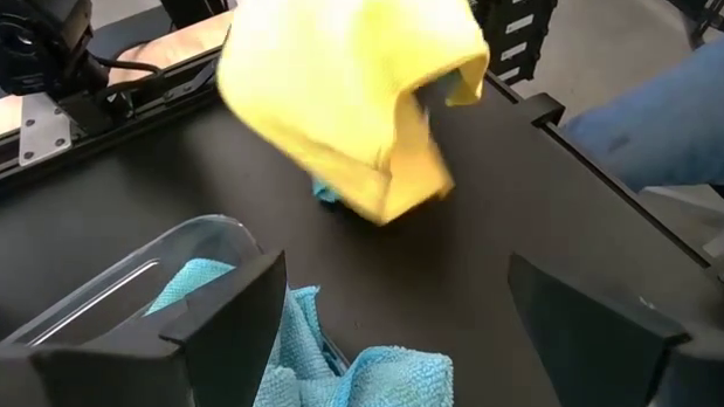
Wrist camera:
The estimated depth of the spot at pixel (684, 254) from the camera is 25.7 cm.
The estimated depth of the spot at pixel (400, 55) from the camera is 20.1 cm.
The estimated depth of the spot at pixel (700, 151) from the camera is 45.4 cm.
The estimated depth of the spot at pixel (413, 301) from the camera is 26.5 cm.
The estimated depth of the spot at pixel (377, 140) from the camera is 19.8 cm.
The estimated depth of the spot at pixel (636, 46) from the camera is 150.0 cm.
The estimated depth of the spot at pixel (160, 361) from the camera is 5.3 cm.
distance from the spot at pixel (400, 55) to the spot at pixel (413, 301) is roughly 16.1 cm
